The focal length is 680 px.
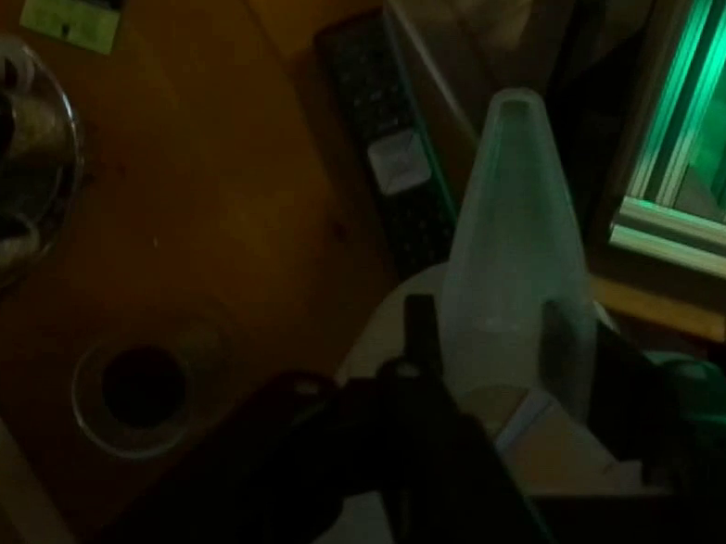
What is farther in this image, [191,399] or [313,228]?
[313,228]

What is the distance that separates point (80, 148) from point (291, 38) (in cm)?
16.0

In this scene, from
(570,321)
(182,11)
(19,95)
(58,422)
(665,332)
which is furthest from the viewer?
(665,332)

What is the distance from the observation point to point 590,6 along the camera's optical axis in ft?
3.91

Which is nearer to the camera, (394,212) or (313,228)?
(394,212)

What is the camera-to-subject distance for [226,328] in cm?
48.2

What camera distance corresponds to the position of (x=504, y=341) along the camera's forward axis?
15.6 cm

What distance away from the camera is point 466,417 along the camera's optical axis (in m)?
0.10

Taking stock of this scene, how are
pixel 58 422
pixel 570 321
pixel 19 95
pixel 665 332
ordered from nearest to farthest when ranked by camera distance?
pixel 570 321
pixel 19 95
pixel 58 422
pixel 665 332

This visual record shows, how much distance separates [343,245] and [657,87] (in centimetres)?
26.8

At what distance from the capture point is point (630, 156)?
1.676 feet

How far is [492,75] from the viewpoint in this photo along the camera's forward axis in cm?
129.9

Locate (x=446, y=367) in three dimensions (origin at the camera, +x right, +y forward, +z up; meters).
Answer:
(0.019, 0.156, -0.022)

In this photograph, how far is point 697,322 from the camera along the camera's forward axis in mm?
528

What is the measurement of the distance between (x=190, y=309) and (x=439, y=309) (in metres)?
0.35

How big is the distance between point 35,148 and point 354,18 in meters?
0.21

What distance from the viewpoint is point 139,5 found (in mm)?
462

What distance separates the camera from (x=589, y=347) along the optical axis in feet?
0.47

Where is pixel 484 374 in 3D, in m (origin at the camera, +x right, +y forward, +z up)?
(0.028, 0.158, -0.024)

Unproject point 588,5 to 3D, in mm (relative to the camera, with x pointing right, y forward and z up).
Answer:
(401, 1195, 476)

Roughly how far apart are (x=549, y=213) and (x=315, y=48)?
29.8cm

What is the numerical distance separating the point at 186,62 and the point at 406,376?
396mm

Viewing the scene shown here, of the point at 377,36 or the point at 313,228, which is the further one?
the point at 313,228
